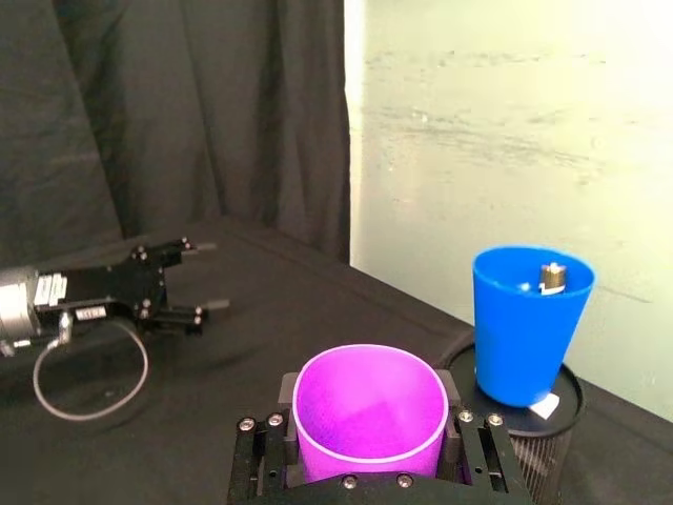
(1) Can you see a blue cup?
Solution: yes
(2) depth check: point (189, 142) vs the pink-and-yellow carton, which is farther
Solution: This photo doesn't show any pink-and-yellow carton.
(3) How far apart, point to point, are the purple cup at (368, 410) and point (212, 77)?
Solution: I'd say 76.3 cm.
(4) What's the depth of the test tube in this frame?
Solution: I don't see a test tube.
